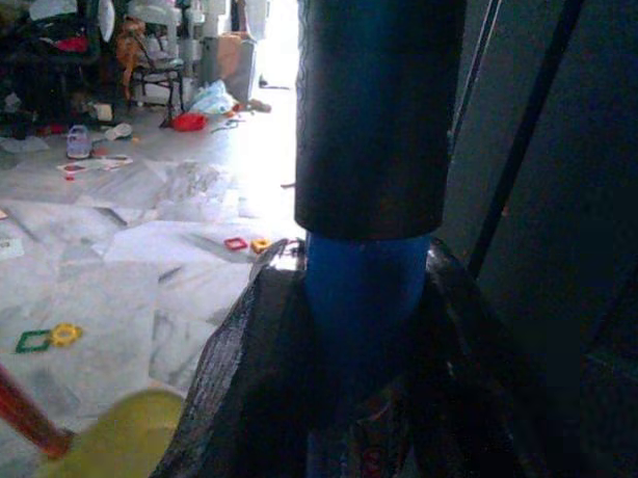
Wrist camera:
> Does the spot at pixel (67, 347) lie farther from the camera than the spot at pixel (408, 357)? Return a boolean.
true
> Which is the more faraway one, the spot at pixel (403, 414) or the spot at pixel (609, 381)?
spot at pixel (609, 381)
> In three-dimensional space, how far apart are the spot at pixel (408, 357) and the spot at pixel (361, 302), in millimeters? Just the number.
16
